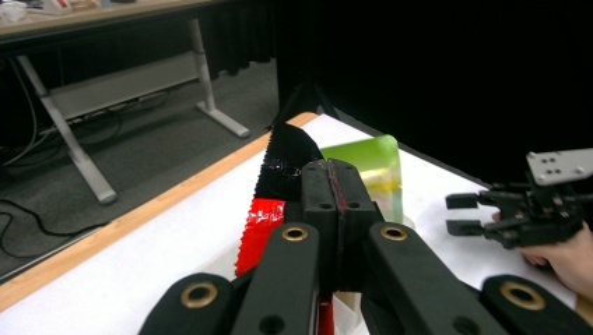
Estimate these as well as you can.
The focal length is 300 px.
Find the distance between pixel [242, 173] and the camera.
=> In this image, the depth of pixel [242, 173] is roughly 53 cm.
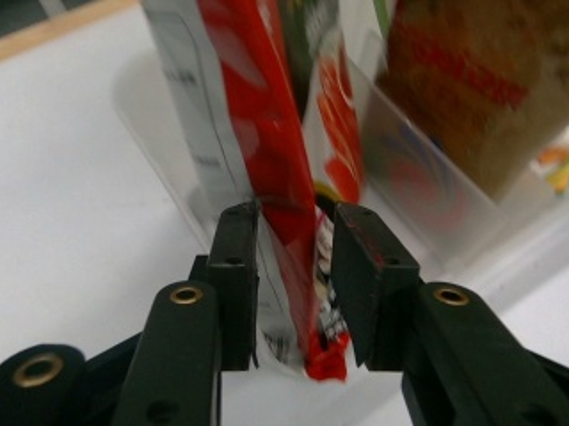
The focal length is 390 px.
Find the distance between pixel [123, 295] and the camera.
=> In this image, the depth of pixel [123, 295] is roughly 20 cm.
